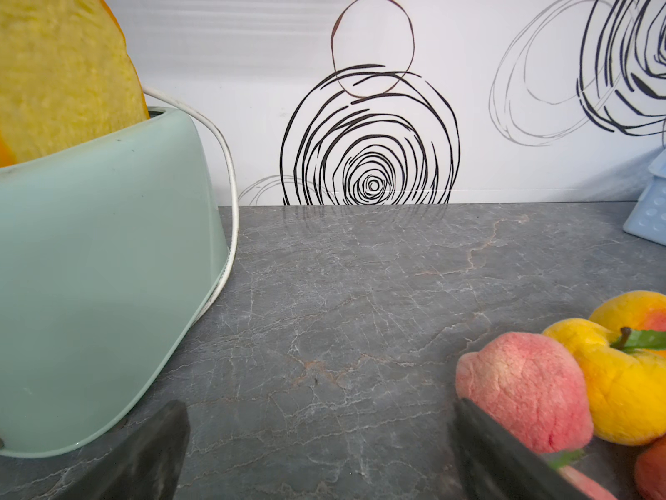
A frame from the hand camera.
Which is the far one, the fuzzy pink peach near (526, 390) or point (425, 386)?
Answer: Point (425, 386)
From the camera, how far is point (461, 243) in cm?
Answer: 39.2 cm
How far away does point (217, 371) sit from the point where this was shot in cm?
Answer: 23.2 cm
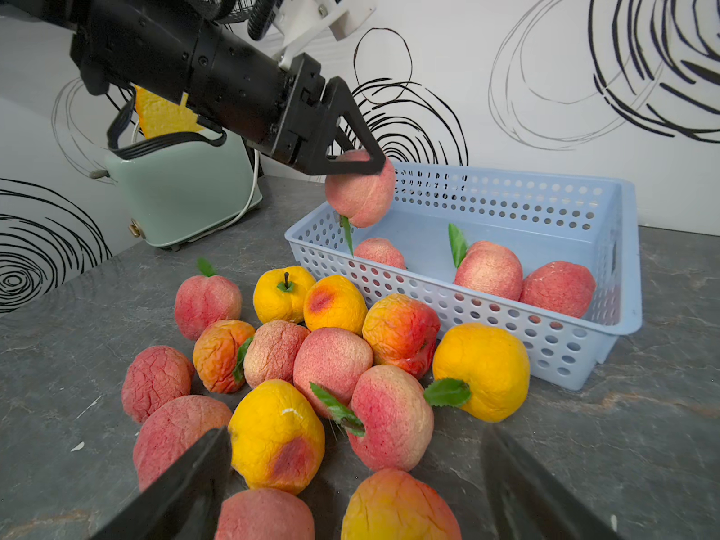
Which is the far one, point (5, 497) or point (578, 84)?
Answer: Point (578, 84)
From the camera, how far is point (63, 321) in cm?
Answer: 43.9 cm
How far away does the table near (680, 420) sit from the point where this was shot in cm?
Answer: 23.6 cm
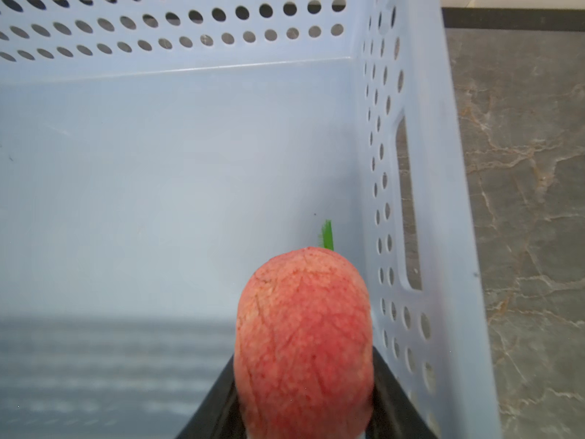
From the camera, how far is the blue basket near (151, 171) in cm?
Answer: 17.7 cm
How far away does point (212, 373) sit from the point where this was shot in cm?
Answer: 15.2 cm
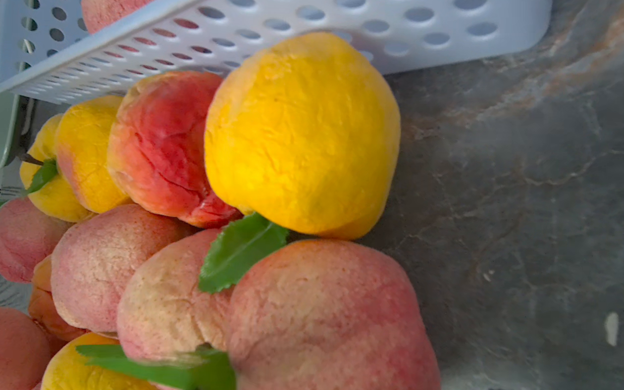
From the camera, how far is point (510, 209) in cm?
Answer: 11.1 cm
How far away does the leaf near (218, 379) sit from the point where this was shot in cm?
Answer: 9.2 cm
